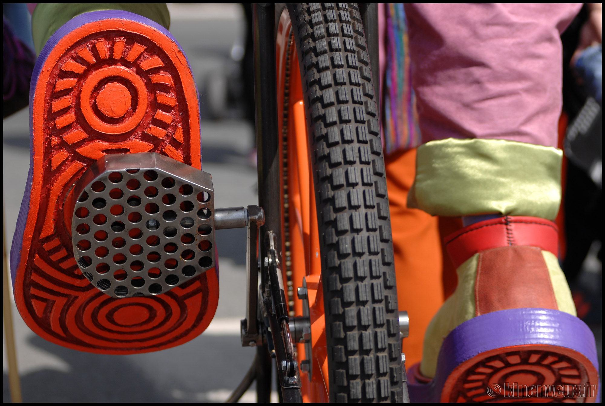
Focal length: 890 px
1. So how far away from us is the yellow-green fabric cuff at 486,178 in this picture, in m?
0.782 meters
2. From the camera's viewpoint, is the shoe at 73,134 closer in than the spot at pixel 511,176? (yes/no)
yes
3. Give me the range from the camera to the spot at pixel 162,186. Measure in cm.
65.1 centimeters
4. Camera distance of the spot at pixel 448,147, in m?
0.799 meters
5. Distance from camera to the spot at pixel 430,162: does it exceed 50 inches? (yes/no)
no
